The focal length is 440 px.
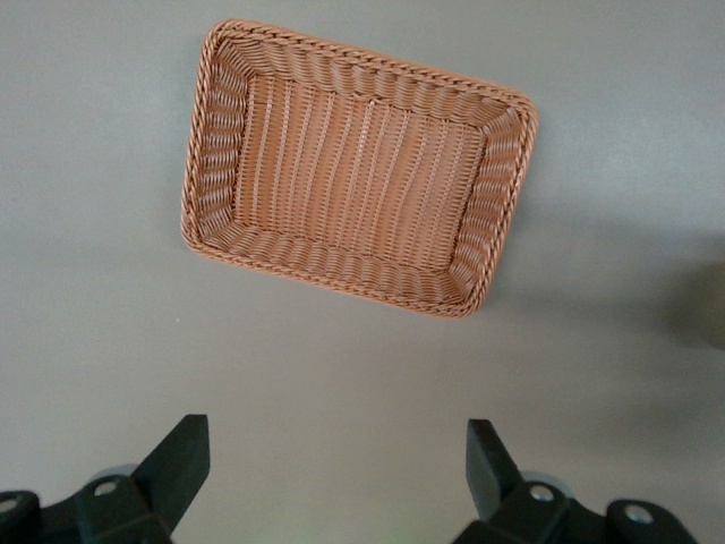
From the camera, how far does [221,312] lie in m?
0.57

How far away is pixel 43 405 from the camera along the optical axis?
0.61m

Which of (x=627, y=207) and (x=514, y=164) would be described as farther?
(x=627, y=207)

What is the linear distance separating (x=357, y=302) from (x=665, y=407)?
429mm

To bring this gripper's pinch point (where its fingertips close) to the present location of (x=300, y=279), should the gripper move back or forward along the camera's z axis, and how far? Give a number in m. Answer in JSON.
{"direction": "forward", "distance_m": 0.325}

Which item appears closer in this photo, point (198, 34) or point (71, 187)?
point (198, 34)

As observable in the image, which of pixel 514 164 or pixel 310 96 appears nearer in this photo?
pixel 514 164

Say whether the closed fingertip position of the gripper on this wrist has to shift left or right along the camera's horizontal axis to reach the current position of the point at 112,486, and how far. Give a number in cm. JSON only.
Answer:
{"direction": "left", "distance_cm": 5.0}

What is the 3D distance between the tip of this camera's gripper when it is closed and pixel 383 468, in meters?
0.49

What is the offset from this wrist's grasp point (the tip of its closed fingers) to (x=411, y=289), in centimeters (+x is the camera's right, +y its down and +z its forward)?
(6.3, -4.8, 34.3)

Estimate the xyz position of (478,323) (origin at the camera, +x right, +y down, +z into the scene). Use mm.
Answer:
(142, 59, 555)

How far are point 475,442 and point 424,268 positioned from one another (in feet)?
1.33

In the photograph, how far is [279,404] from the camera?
59.5 cm

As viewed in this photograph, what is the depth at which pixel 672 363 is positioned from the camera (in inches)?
21.93

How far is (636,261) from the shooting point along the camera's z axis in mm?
527

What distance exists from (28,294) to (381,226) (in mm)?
471

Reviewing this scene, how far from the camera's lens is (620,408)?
1.887 feet

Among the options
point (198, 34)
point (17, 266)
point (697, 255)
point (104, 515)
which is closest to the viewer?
point (104, 515)

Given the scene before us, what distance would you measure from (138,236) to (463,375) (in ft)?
1.48

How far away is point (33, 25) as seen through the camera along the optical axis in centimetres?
49.0

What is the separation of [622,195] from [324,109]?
0.36 meters

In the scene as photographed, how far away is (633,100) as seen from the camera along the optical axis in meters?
0.48

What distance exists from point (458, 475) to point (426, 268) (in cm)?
30.3

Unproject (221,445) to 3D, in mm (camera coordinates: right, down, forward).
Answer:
(-204, 238, 616)

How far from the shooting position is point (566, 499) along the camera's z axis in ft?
0.34

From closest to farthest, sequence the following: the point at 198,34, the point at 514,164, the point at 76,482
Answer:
1. the point at 514,164
2. the point at 198,34
3. the point at 76,482

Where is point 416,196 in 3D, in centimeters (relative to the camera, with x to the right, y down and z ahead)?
(5.9, -9.4, 51.3)
